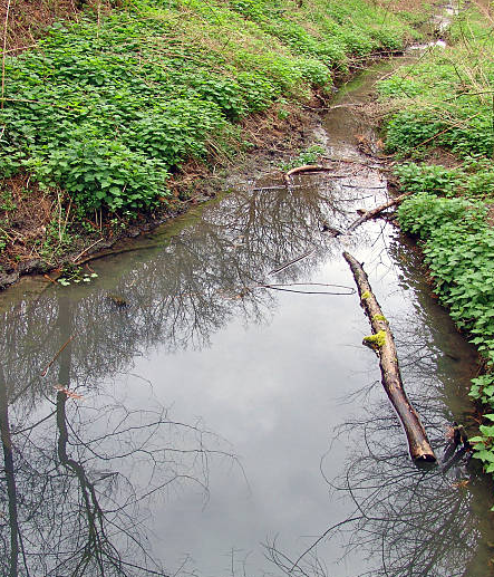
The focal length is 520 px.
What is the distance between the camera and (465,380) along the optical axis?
493 cm

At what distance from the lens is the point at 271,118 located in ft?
33.7

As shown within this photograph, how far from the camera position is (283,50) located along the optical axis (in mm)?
12813

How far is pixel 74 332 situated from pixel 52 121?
124 inches

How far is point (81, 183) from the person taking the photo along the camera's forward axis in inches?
252

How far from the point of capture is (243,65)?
1060 cm

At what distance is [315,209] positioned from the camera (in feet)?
26.8

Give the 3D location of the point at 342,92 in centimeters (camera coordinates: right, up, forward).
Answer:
(258, 529, 1413)

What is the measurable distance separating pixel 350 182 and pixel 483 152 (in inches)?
82.4

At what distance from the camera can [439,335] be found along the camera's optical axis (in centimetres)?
553

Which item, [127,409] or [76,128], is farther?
[76,128]

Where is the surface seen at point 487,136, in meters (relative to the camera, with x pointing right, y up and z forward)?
(3.83, 2.41, 8.40)

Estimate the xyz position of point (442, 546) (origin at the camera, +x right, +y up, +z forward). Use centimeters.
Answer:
(130, -171, 354)

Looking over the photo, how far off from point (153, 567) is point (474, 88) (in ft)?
29.9

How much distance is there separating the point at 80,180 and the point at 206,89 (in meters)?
3.57

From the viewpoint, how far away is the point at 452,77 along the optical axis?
11216 mm

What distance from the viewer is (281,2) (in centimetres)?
1617

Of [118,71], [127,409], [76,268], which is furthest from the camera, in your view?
[118,71]

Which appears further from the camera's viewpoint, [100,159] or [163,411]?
[100,159]

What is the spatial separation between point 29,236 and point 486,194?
5.75 metres

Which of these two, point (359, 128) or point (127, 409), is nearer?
point (127, 409)

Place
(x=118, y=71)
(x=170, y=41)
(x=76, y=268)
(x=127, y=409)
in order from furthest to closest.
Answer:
(x=170, y=41) > (x=118, y=71) > (x=76, y=268) > (x=127, y=409)

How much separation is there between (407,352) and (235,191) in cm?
416
